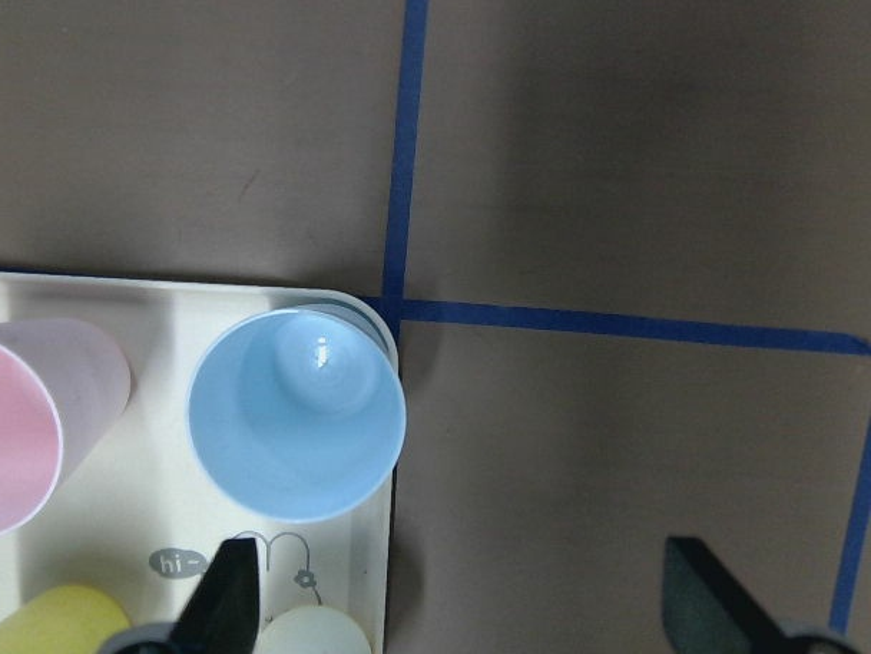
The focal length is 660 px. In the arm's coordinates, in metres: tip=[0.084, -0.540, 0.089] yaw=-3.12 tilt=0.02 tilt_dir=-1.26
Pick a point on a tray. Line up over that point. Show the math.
Tray: at (133, 525)
Where the gripper would land: (450, 428)
Gap right in the image ≈ -0.132 m
Gap up in the image ≈ -0.038 m
Image right, in the arm's axes = (cos(yaw), sin(yaw)) = (cos(-3.12), sin(-3.12)) = (-1.000, -0.022)
Image up, in the arm's axes = (-sin(yaw), cos(yaw)) = (0.022, -1.000)
Move = gap right × image right + gap up × image up = -0.132 × (-1.000, -0.022) + (-0.038) × (0.022, -1.000) = (0.131, 0.041) m
Goal = tip + move = (0.084, -0.540) + (0.131, 0.041) = (0.215, -0.499) m
Distance to move = √(0.131² + 0.041²) = 0.137 m
Lined up before moving (within 0.02 m)? 0.137 ≥ 0.02, so no
